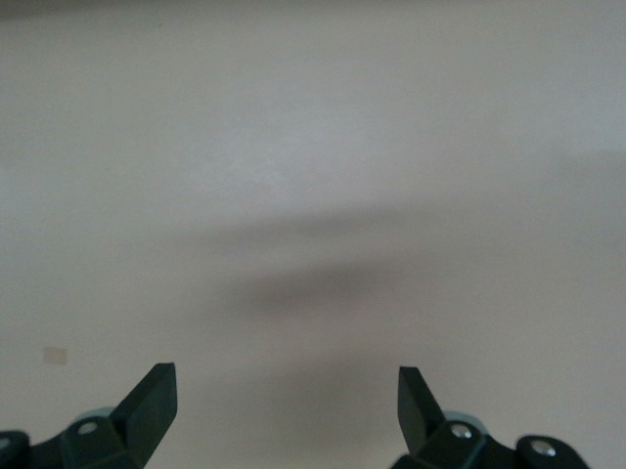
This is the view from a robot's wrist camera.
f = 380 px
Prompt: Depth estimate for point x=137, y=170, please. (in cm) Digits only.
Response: 48

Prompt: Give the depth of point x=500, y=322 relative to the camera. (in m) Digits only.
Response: 0.54

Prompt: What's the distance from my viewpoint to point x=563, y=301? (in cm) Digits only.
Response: 54

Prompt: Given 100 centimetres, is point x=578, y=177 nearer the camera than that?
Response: yes

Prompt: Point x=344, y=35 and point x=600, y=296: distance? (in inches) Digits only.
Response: 20

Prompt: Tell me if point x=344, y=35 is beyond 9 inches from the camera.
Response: yes

